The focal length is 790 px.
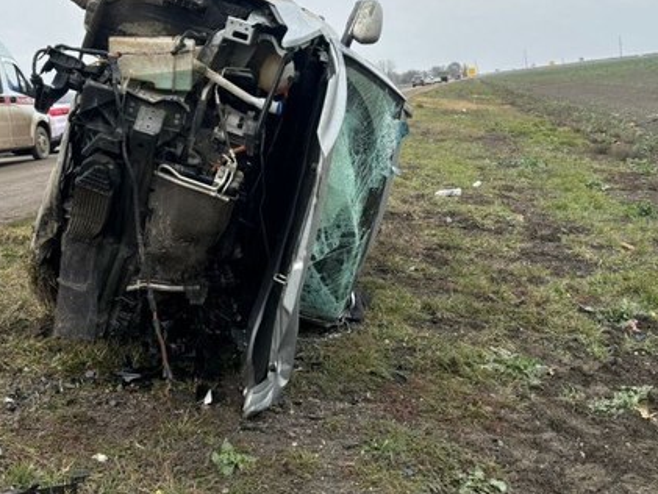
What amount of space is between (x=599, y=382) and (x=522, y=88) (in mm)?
54979

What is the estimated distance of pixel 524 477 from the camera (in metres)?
3.06

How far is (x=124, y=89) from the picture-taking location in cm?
300

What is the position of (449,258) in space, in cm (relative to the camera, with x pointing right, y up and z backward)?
(94, -9, -631)

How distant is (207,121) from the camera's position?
3.02 metres

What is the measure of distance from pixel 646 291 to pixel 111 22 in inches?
157

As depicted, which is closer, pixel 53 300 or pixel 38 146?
pixel 53 300

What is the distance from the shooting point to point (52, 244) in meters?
3.57

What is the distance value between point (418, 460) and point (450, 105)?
2885 centimetres

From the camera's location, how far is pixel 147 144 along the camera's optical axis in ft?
10.0

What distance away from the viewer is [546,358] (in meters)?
4.29

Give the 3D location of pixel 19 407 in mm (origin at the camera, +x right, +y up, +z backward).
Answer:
(-1276, -659, -3210)

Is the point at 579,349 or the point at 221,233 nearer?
the point at 221,233

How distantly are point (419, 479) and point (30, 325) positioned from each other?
2.24m

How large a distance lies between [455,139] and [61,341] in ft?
45.8

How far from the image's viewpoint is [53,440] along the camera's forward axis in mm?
2937

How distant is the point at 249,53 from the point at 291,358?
120cm

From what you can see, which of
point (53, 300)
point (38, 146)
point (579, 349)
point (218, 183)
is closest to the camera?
point (218, 183)

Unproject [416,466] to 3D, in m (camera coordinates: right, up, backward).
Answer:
(0.32, -0.82, -3.02)

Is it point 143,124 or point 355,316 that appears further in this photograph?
point 355,316

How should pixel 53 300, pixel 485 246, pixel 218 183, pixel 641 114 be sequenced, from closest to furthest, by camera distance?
pixel 218 183 < pixel 53 300 < pixel 485 246 < pixel 641 114

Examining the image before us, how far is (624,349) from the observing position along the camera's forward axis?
449 cm

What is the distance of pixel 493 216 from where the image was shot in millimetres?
8052
